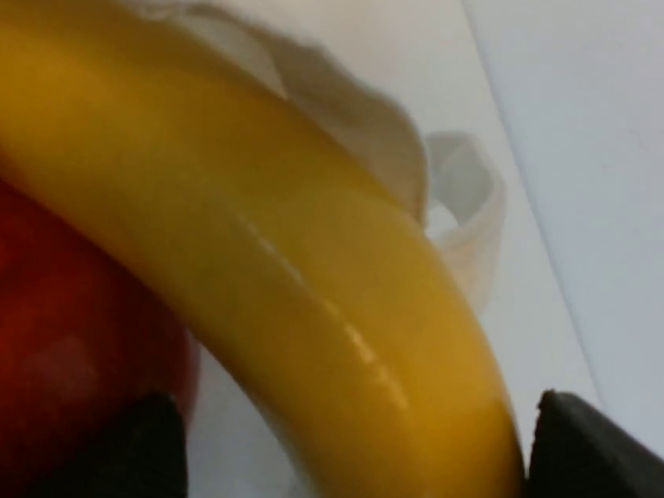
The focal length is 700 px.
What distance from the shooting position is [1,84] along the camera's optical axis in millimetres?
101

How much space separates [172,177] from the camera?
3.86 inches

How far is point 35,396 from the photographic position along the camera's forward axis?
105 millimetres

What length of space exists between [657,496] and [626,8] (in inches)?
8.41

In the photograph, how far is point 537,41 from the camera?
275 millimetres

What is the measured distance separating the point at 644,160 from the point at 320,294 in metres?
0.230

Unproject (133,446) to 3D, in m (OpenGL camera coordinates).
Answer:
(-0.027, -0.026, -0.095)

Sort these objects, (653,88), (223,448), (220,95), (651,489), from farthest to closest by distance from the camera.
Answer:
(653,88), (223,448), (220,95), (651,489)

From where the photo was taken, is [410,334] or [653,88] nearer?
[410,334]

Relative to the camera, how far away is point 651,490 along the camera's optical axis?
8.2cm

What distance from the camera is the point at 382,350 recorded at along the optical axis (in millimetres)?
97

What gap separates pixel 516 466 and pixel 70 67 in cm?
8.9

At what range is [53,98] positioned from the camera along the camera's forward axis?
0.100 m

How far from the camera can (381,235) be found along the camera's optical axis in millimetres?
106

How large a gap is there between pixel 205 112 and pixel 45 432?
0.175 ft

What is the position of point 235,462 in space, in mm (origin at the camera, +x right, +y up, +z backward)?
(-23, -52, -170)

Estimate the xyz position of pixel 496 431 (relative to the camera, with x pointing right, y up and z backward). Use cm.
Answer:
(2.5, -2.8, -10.8)

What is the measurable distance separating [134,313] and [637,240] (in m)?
0.257

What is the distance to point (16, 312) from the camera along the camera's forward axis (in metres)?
0.110

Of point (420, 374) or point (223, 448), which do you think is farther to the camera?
point (223, 448)

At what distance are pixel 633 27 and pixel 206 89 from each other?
0.662 feet

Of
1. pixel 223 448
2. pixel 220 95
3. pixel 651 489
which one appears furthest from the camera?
pixel 223 448

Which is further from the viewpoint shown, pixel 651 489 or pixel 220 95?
pixel 220 95
